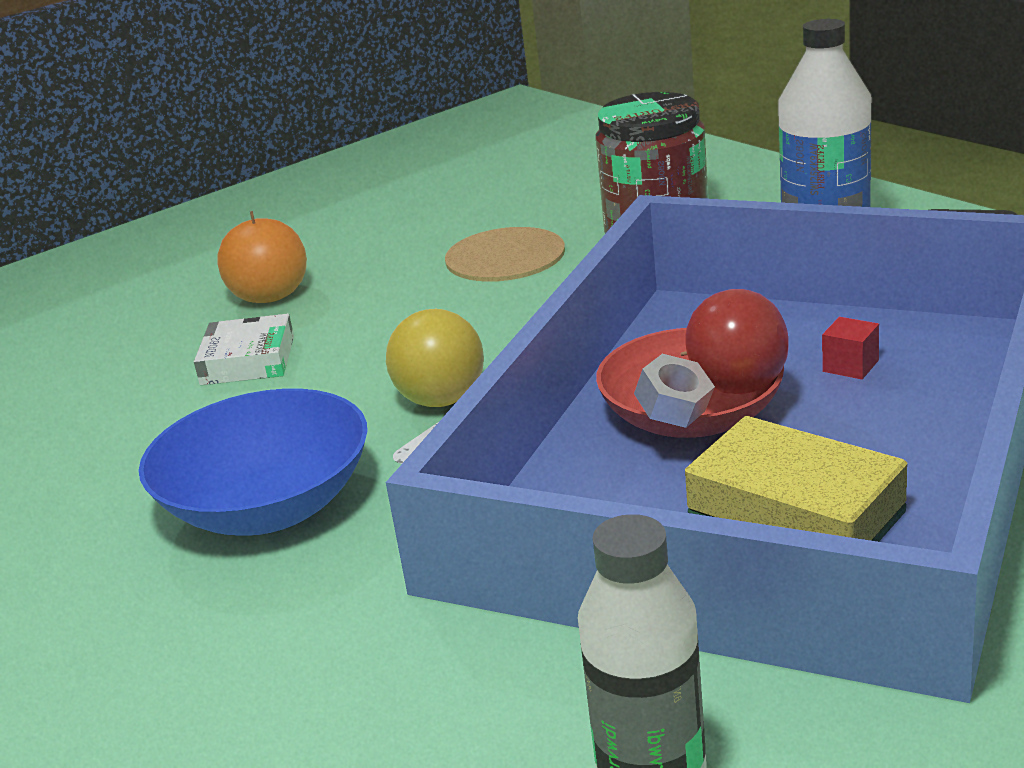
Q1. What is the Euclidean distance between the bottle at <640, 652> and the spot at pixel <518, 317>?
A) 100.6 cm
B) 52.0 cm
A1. B)

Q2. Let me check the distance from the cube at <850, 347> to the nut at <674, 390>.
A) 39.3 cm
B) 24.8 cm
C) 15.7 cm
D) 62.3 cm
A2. C)

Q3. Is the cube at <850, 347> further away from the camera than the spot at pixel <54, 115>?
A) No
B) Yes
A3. A)

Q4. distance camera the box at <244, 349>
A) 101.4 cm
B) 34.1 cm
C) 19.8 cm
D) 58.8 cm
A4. A)

